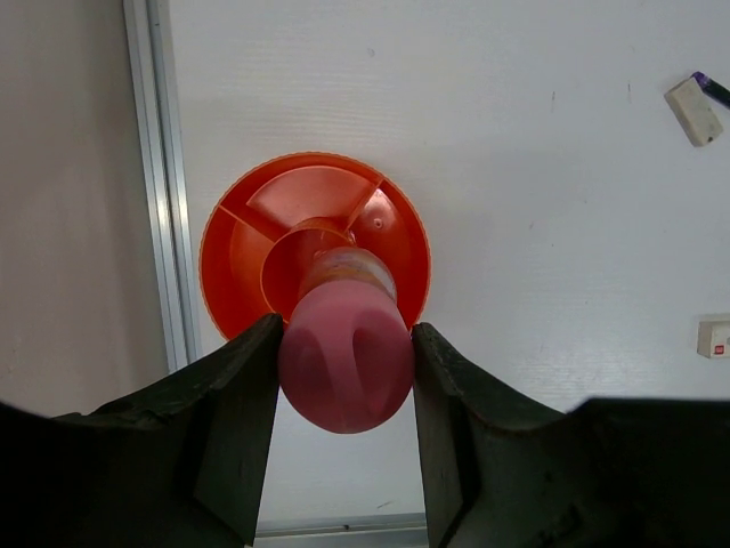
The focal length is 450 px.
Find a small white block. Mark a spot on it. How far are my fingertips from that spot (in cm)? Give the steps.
Where the fingertips would meet: pixel (346, 328), depth ~ 14.9 cm
Small white block: pixel (686, 97), depth ~ 36.0 cm
Ahead = object depth - fingertip depth = 36.0 - 14.9 = 21.1 cm
Right of the fingertips ~ 26.7 cm
Down from the fingertips ~ -16.3 cm
Total distance = sqrt(ahead**2 + right**2 + down**2) = sqrt(21.1**2 + 26.7**2 + (-16.3)**2) = 37.7 cm
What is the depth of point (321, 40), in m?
0.349
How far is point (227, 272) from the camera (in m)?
0.302
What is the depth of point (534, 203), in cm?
38.0
